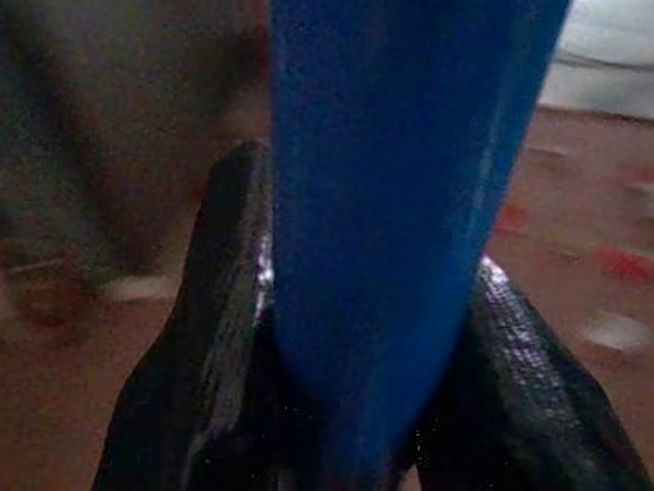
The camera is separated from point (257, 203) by 3.0in.
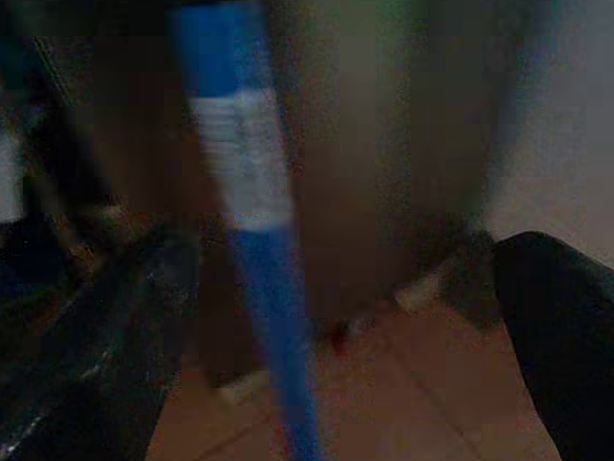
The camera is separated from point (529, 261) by 3.4in.
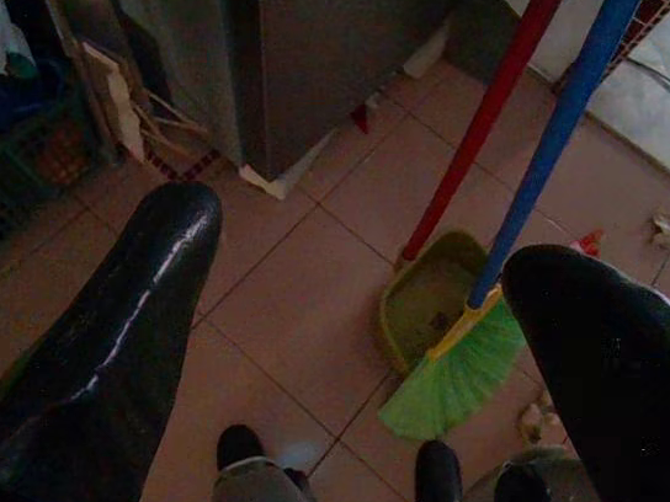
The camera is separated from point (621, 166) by 40.8in.
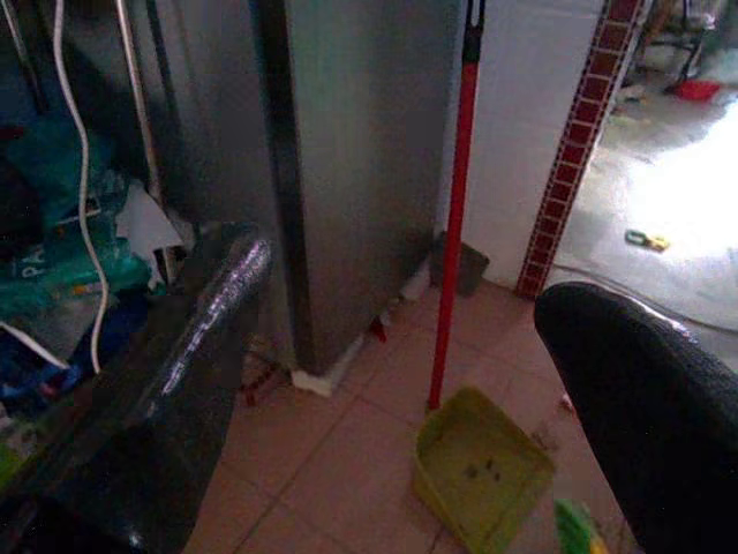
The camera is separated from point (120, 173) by 33.5in.
